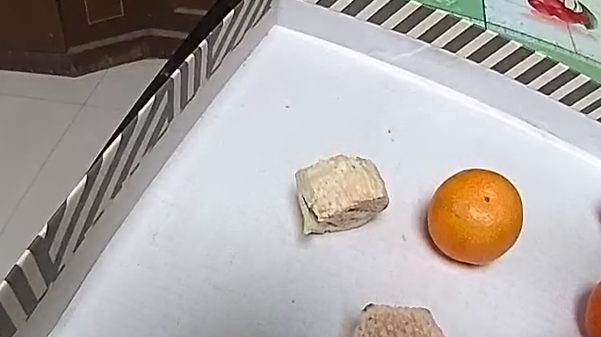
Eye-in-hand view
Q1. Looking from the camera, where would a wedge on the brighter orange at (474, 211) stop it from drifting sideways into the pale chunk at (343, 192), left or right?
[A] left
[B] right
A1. [A]

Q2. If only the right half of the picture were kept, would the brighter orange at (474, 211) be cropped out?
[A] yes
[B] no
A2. [B]

